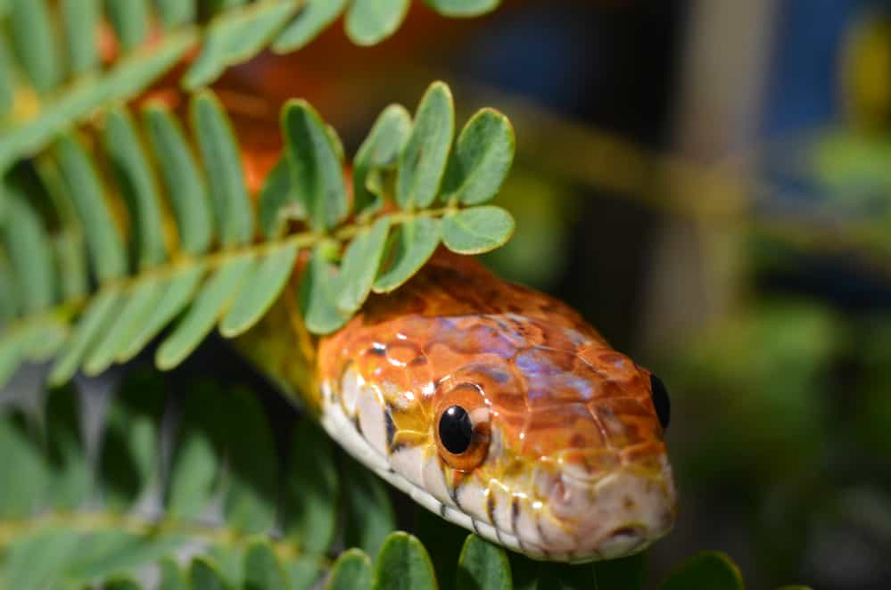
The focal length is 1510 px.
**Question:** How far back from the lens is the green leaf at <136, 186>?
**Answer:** 13.0 centimeters

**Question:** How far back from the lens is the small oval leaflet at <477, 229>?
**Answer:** 10.4 centimeters

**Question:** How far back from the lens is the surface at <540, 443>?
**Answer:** 10.0 centimeters

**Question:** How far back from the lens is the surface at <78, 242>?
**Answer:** 13.6 centimeters

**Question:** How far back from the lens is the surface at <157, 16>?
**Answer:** 13.9 centimeters

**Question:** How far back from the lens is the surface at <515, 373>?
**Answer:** 10.4 centimeters

